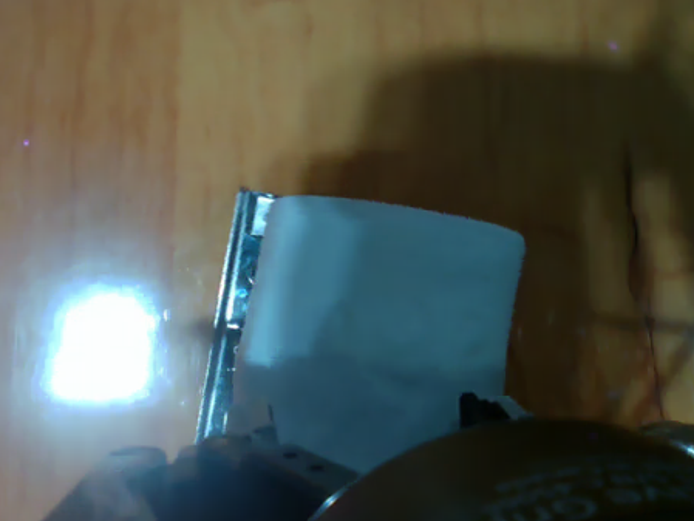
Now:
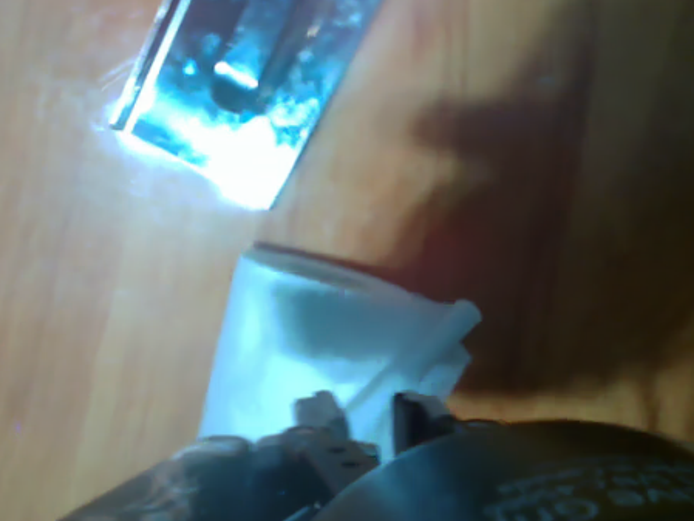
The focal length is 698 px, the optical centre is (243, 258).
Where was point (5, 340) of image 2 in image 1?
out of view
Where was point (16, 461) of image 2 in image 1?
out of view
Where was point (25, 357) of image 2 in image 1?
out of view
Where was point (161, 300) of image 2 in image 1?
out of view
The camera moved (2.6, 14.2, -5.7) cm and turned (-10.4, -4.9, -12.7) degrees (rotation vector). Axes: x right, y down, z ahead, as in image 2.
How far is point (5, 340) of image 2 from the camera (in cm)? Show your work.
In image 1: out of view, so can't triangulate
Depth ~ 42.4 cm
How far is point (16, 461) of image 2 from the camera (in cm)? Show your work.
In image 1: out of view, so can't triangulate
Depth ~ 43.7 cm
